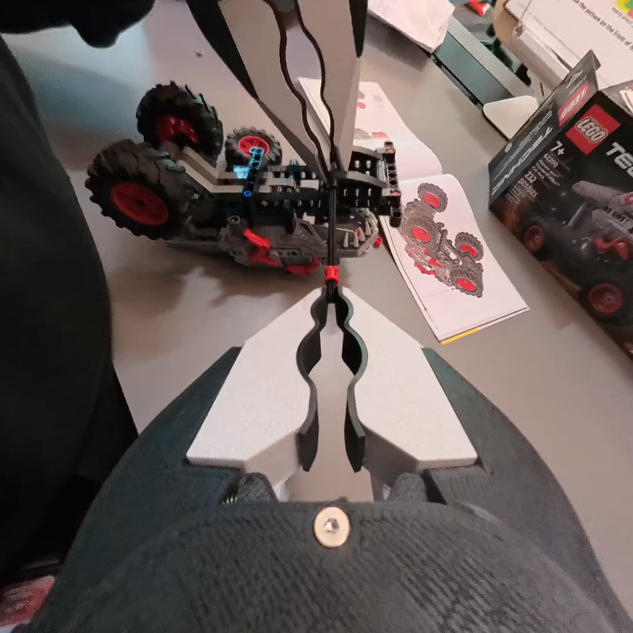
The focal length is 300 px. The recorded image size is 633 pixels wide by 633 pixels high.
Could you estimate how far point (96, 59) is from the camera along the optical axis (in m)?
0.343

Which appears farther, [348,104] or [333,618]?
[348,104]

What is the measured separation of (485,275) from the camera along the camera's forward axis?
32.3 cm

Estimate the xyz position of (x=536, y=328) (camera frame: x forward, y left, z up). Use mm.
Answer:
(306, -234, -12)

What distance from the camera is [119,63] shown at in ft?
1.142

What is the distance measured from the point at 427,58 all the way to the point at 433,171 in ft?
0.979

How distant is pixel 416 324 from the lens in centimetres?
28.0

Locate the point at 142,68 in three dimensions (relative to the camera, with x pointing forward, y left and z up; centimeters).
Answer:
(35.2, 19.4, 28.0)

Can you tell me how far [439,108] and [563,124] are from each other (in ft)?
0.713

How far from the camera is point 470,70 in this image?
523 mm

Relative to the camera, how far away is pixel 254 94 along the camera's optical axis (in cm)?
17.4

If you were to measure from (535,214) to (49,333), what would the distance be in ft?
1.456

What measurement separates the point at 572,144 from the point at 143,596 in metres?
0.414

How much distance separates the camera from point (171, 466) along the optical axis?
6.4 centimetres

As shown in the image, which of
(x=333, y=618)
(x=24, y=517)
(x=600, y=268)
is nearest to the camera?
(x=333, y=618)

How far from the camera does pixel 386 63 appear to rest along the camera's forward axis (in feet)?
1.543

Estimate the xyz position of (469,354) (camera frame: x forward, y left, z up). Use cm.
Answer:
(27.7, -14.6, -3.5)

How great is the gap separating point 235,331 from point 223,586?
20.9 centimetres

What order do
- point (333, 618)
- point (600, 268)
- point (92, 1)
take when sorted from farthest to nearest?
point (600, 268), point (92, 1), point (333, 618)

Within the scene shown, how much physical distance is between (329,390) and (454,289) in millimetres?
174

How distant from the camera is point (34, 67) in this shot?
32.0 centimetres

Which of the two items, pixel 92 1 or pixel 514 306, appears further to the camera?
pixel 514 306

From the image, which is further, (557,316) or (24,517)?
(557,316)
